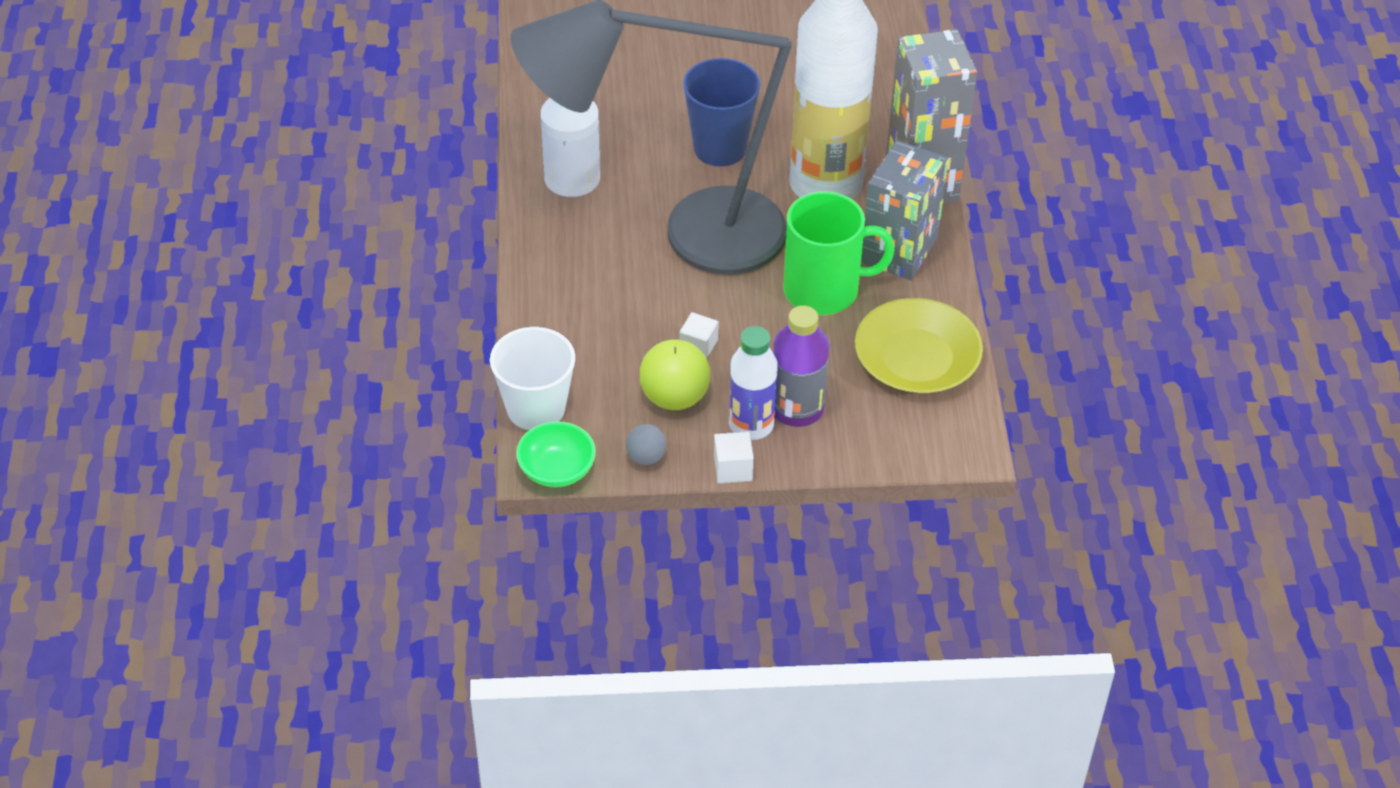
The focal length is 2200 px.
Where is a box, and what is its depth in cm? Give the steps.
Position in the image: (934, 100)
Edges: (891, 110), (970, 118)
Apparent size = √((970 − 891)² + (118 − 110)²) = 79 px
Actual size ≈ 9.2 cm
Depth = focal length × actual size ÷ apparent size = 2200 × 9.2 ÷ 79 = 256.2 cm
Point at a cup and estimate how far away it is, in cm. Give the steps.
Position in the image: (533, 375)
Edges: (524, 329), (550, 422)
Apparent size = √((550 − 524)² + (422 − 329)²) = 97 px
Actual size ≈ 10.5 cm
Depth = focal length × actual size ÷ apparent size = 2200 × 10.5 ÷ 97 = 238.1 cm
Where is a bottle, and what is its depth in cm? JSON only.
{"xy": [753, 385], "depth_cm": 228.7}
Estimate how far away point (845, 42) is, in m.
2.409
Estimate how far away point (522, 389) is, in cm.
228.8
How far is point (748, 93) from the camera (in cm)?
261.1
